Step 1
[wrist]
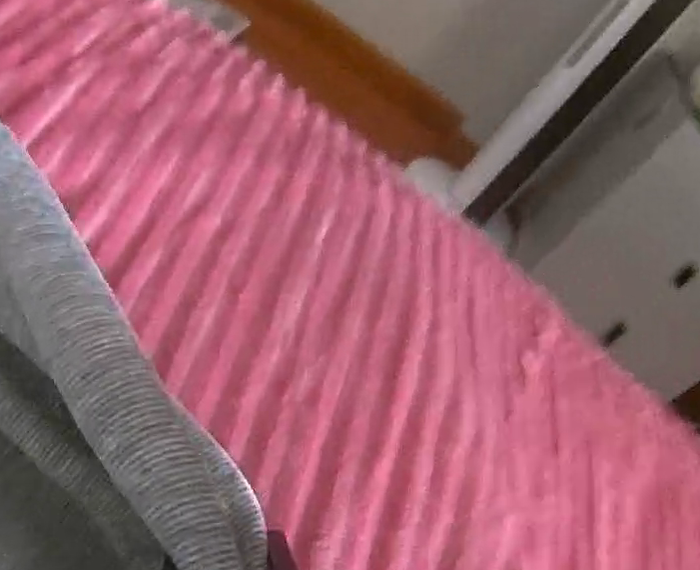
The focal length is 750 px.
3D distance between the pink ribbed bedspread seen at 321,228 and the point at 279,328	61 mm
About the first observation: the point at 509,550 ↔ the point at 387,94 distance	2004 mm
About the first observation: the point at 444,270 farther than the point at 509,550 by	78 mm
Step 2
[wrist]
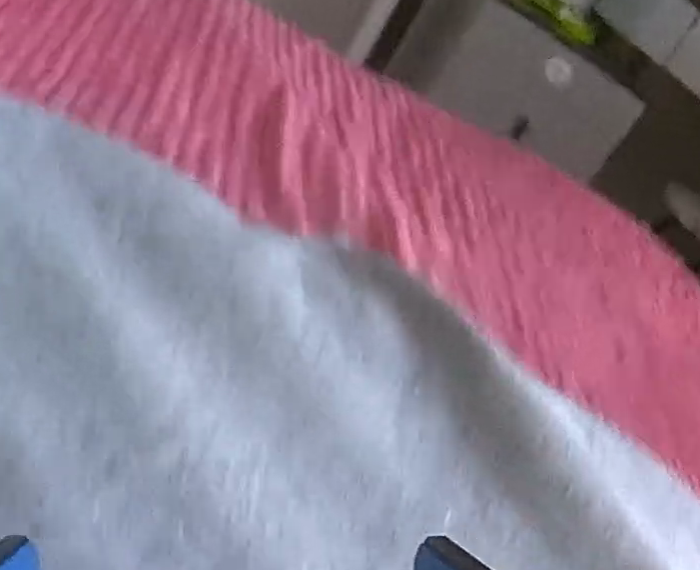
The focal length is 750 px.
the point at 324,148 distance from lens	473 mm
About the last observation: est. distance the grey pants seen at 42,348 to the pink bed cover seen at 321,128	304 mm
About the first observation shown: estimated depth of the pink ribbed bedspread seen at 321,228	319 mm
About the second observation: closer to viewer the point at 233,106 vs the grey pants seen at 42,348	The grey pants seen at 42,348
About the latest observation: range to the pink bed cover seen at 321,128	490 mm
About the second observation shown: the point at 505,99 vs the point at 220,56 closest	The point at 220,56
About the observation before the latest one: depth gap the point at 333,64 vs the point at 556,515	1812 mm
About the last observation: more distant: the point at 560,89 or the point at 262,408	The point at 560,89
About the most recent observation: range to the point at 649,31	1803 mm
